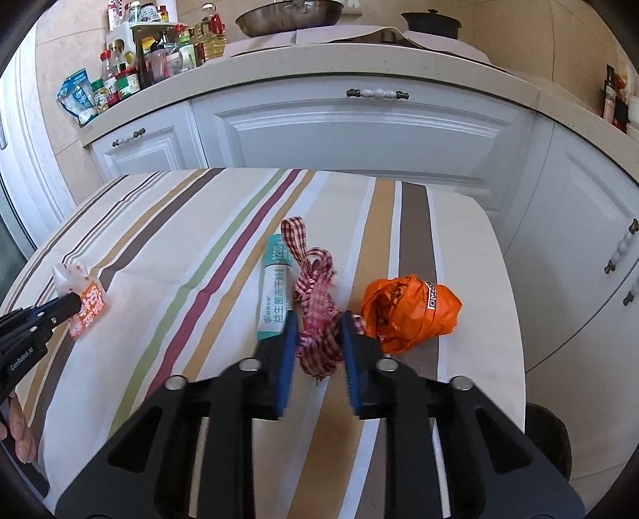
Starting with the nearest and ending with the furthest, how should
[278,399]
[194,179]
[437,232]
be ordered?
[278,399]
[437,232]
[194,179]

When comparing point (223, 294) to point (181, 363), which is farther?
point (223, 294)

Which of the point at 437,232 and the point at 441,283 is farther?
the point at 437,232

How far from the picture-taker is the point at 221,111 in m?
0.427

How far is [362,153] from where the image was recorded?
49.2cm

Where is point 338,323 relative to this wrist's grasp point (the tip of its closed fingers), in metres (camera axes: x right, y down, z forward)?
(0.008, -0.005, -0.012)

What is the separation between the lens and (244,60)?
0.335 metres

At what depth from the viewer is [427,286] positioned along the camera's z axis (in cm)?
12.0

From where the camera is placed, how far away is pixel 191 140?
0.460m

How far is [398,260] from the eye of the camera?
18.7 cm

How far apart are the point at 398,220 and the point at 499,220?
0.577m

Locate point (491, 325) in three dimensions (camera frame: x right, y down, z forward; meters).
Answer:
(0.120, 0.047, 0.137)

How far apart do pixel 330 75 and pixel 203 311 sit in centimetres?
44.6

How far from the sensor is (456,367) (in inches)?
4.77

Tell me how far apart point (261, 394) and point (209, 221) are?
21.9 cm

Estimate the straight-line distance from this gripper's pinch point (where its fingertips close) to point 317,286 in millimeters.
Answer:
23

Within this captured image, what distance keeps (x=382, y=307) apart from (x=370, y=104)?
442 millimetres

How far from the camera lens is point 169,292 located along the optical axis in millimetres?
175

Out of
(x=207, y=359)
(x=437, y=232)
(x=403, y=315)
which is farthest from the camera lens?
(x=437, y=232)

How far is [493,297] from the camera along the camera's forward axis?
15.3 cm

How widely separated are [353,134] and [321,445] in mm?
508

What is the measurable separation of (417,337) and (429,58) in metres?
0.478

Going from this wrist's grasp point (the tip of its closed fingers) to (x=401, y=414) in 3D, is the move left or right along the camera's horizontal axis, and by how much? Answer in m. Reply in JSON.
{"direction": "right", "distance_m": 0.020}

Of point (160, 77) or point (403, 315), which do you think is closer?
point (403, 315)

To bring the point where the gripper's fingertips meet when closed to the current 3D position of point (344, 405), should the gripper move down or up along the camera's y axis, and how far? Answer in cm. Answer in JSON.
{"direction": "down", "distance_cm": 4.2}

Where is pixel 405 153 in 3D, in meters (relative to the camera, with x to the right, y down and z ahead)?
(0.185, -0.227, 0.482)

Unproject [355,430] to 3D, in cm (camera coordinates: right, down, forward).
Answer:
(1.8, 8.9, 10.3)
